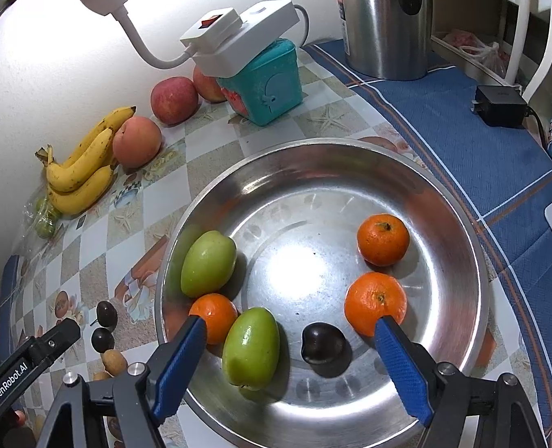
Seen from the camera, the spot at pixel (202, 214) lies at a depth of 20 centimeters.
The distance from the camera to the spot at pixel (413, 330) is 14 centimeters.
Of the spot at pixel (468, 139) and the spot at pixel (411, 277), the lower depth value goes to the spot at pixel (411, 277).
